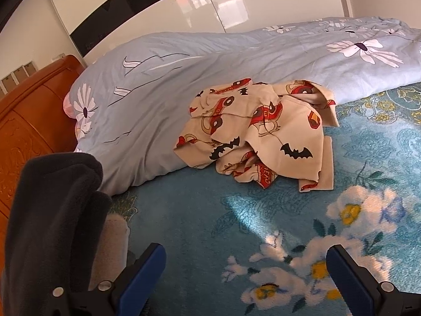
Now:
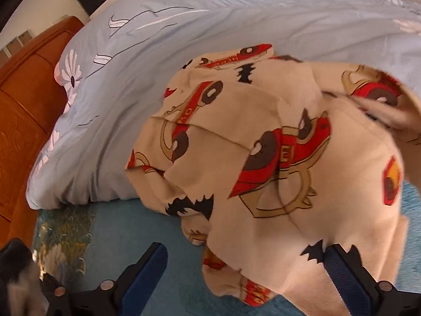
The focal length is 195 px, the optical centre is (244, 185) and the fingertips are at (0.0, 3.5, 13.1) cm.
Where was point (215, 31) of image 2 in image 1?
[212, 71]
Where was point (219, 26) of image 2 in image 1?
[213, 67]
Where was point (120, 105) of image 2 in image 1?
[158, 117]
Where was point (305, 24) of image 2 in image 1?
[269, 62]
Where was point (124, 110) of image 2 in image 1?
[162, 121]
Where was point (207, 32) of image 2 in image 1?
[205, 72]
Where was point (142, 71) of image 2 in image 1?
[165, 99]
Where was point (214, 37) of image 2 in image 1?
[213, 75]
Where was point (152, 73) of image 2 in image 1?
[176, 99]
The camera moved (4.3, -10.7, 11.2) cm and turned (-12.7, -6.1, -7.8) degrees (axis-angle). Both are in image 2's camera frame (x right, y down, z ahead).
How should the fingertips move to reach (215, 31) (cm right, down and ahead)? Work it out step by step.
In image 1: (212, 71)
Lens distortion: too large to triangulate
Estimated depth ~ 18.4 cm
Right of the camera ~ -3.6 cm
Down from the camera ~ -19.3 cm
From the fingertips = (right, down, depth) - fingertips = (-3.6, -19.3, 18.4) - (0.0, 3.5, 13.1) = (-3.6, -22.8, 5.3) cm
If I closed now, would that point be between the fingertips? no
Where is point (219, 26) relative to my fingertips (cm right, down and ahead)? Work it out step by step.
In image 1: (213, 67)
Lens distortion: too large to triangulate
Estimated depth ~ 18.4 cm
Right of the camera ~ -3.1 cm
Down from the camera ~ -20.3 cm
From the fingertips = (right, down, depth) - fingertips = (-3.1, -20.3, 18.4) - (0.0, 3.5, 13.1) = (-3.1, -23.8, 5.3) cm
If I closed now, would that point be between the fingertips? no
